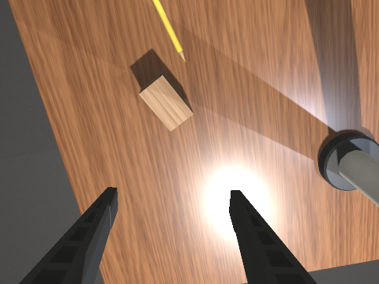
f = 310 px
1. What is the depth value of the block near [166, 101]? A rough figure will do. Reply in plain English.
The block near [166, 101] appears at a camera distance of 15 in.
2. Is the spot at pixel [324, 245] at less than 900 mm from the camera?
Yes
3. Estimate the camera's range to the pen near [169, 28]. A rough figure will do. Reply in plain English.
The depth of the pen near [169, 28] is 15 in.
